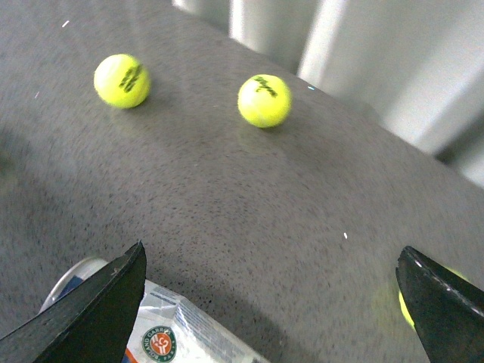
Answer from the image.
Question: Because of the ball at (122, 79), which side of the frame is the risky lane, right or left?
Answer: left

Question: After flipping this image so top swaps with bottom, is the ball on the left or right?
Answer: left

